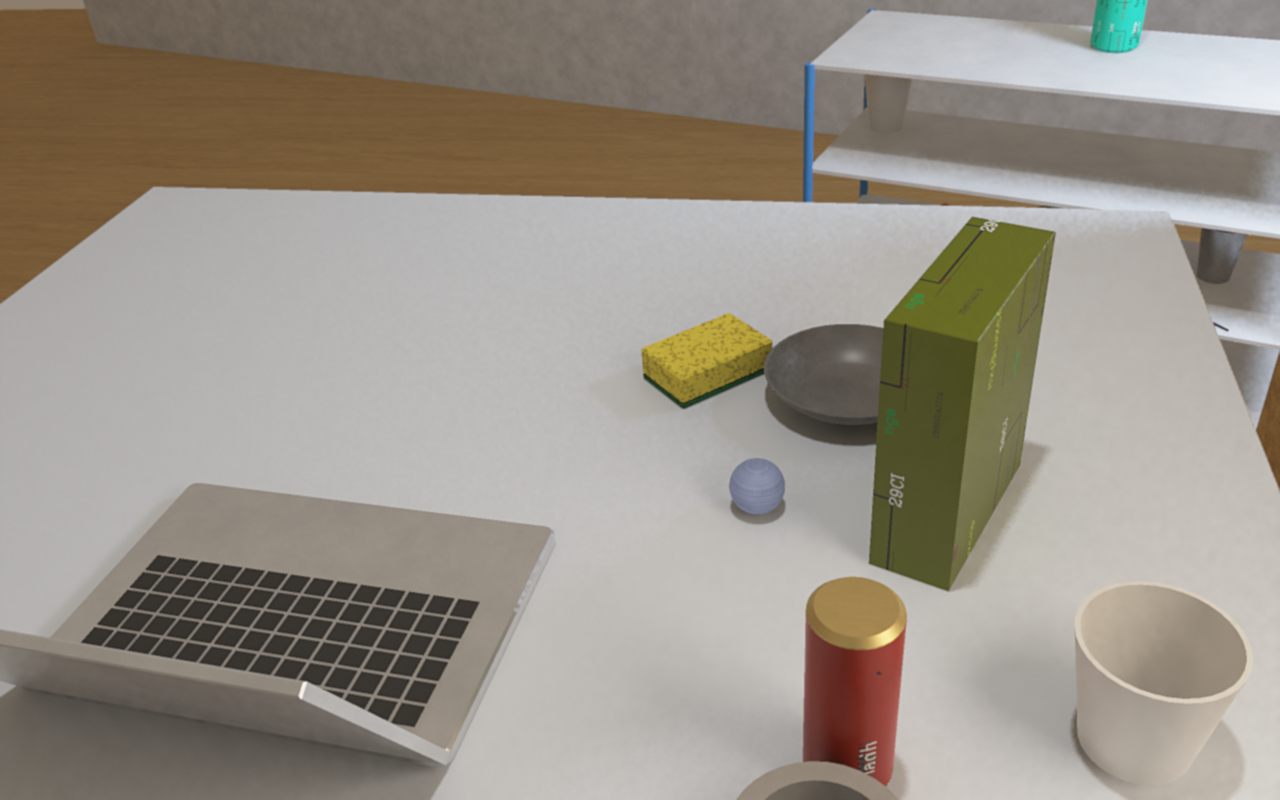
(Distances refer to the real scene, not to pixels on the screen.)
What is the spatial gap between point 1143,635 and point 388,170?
3339 millimetres

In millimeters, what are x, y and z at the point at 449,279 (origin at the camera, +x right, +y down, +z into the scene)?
(-206, -130, 1225)

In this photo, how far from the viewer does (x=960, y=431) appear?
0.714 meters

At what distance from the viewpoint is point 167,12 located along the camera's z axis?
4859 mm

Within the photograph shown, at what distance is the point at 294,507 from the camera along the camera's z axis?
899 mm

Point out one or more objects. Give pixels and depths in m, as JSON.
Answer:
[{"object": "sponge", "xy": [705, 360], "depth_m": 0.996}, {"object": "box", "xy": [956, 397], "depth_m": 0.703}]

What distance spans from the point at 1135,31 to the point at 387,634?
1.426 metres

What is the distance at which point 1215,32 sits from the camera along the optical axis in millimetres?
3009

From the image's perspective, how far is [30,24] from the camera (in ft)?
18.156

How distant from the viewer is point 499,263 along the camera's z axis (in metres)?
1.248

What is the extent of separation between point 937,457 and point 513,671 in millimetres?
313

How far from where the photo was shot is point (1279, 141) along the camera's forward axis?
3075 millimetres

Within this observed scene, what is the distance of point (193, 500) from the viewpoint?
3.003ft

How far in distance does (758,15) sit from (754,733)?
323.8 cm

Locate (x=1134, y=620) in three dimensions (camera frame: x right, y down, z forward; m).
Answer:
(0.295, 0.132, 0.676)

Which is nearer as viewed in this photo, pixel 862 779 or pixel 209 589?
pixel 862 779

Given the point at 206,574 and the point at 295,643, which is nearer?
the point at 295,643
